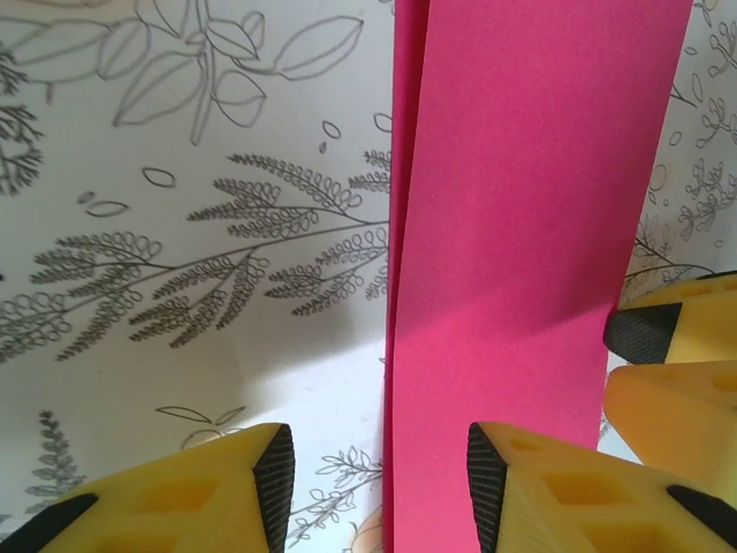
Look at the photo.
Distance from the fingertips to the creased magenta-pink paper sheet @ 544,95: 95 mm.
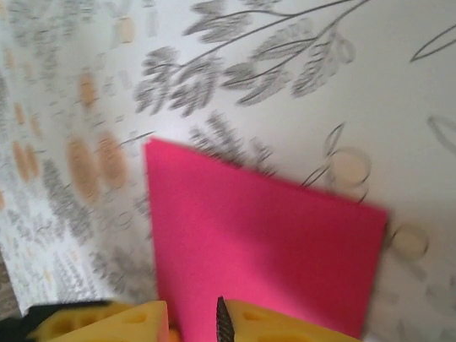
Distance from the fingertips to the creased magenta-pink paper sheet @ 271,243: 31 mm.
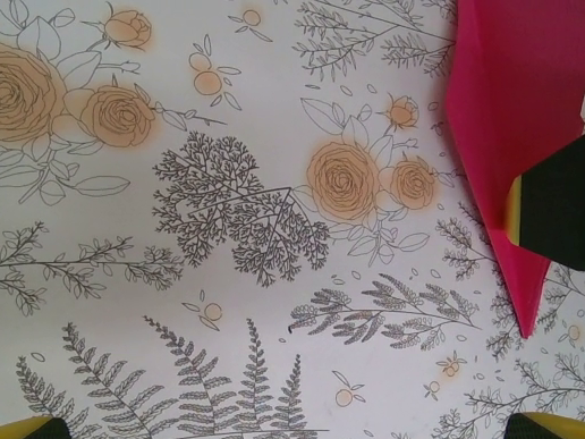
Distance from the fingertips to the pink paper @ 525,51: 273 mm.
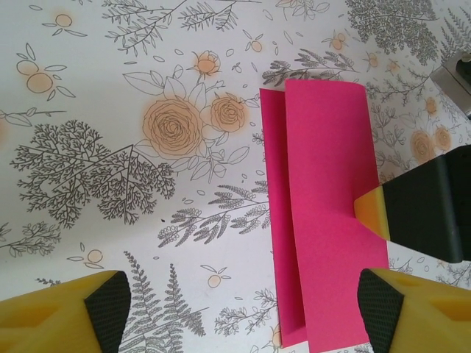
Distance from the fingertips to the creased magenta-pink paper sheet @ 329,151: 156 mm.
